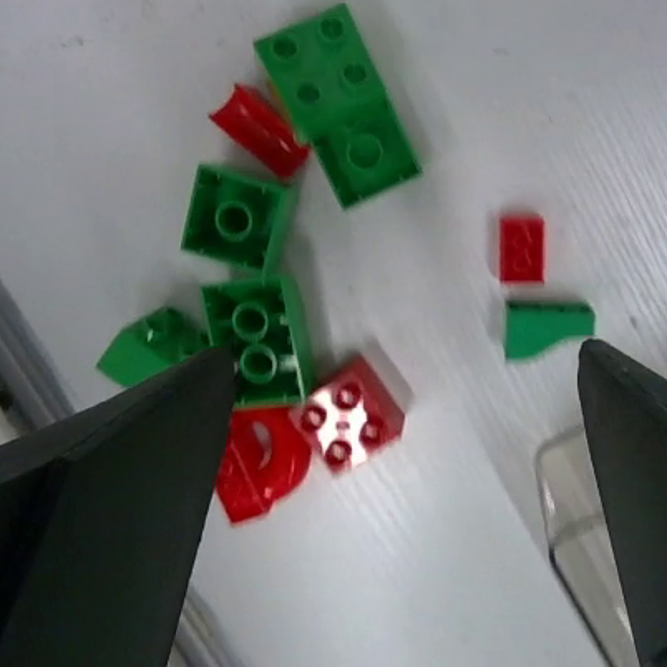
Query: In standard image coordinates, where y grows downward, which of the small red lego seen at column 253, row 123 or the green brick seen at column 253, row 314 has the smaller y value?
A) the small red lego
B) the green brick
Result: A) the small red lego
Query: If the dark green lego seen at column 161, row 339 swapped spots with whatever lies at the centre of the frame, would the dark green lego seen at column 161, row 339 head right or left?
A) right
B) left
Result: A) right
